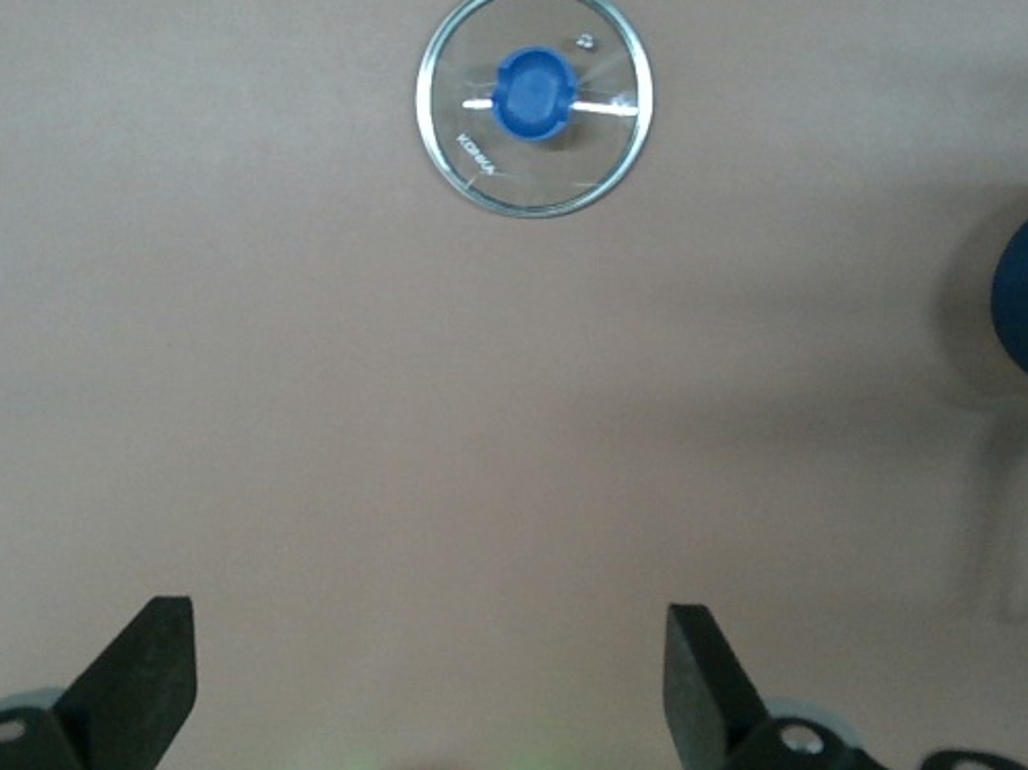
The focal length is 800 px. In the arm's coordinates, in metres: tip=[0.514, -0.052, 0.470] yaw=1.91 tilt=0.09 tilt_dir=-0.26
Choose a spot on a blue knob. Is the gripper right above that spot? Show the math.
Blue knob: at (537, 79)
Going straight down, the gripper lands at: (499, 329)
Error right in the picture ≈ 0.030 m
Error up in the picture ≈ 0.177 m
Picture right, in the arm's axes = (cos(yaw), sin(yaw)) = (cos(1.91), sin(1.91)) = (-0.333, 0.943)
Picture up, in the arm's axes = (-sin(yaw), cos(yaw)) = (-0.943, -0.333)
Move = error right * picture right + error up * picture up = 0.030 * (-0.333, 0.943) + 0.177 * (-0.943, -0.333) = (-0.177, -0.031) m
Goal = tip + move = (0.514, -0.052) + (-0.177, -0.031) = (0.337, -0.083) m
Length of the move = sqrt((-0.177)^2 + (-0.031)^2) = 0.180 m
Lined up (within 0.02 m)? 0.180 >= 0.02, so no
